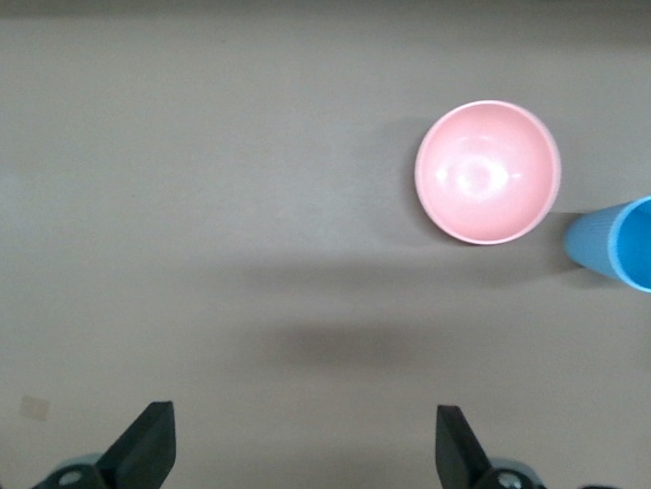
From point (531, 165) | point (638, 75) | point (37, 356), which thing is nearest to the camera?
point (531, 165)

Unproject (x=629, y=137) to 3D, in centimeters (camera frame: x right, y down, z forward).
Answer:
(32.5, -11.5, 46.4)

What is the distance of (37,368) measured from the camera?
19.42 inches

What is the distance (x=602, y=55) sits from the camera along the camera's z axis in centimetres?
46.2

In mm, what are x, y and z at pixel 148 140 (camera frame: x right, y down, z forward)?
(-188, -110, 479)

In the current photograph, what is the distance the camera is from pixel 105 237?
0.485 metres

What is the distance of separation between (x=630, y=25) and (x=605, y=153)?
135mm

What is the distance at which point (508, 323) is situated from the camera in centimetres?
47.6

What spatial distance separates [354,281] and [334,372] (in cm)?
10.2

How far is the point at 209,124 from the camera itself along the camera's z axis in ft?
1.565

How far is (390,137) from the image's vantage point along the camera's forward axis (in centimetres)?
47.2

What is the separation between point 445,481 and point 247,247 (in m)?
0.375

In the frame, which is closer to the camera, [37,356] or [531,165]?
[531,165]

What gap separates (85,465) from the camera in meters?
0.111

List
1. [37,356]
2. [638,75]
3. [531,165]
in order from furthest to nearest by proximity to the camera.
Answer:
1. [37,356]
2. [638,75]
3. [531,165]

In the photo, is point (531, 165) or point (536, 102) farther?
point (536, 102)

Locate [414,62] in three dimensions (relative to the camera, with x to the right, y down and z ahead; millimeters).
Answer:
(94, -191, 468)

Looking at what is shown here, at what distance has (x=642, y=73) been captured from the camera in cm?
46.1

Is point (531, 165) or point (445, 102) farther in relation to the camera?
point (445, 102)

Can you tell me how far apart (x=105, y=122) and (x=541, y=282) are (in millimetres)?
499

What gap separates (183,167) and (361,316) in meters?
0.249

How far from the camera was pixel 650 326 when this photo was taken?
47.2 cm

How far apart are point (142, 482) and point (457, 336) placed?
40.5cm
